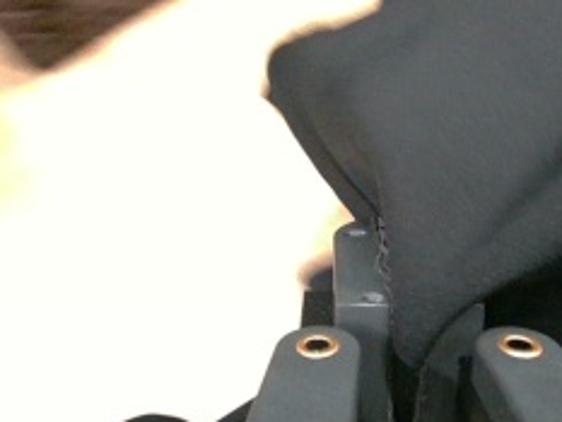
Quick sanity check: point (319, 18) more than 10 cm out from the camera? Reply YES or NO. YES
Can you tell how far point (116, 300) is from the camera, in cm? 19.2 cm
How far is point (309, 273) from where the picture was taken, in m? 0.176 m
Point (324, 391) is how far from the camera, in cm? 6.2 cm
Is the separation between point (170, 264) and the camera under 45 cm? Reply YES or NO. YES
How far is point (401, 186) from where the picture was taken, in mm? 88 mm
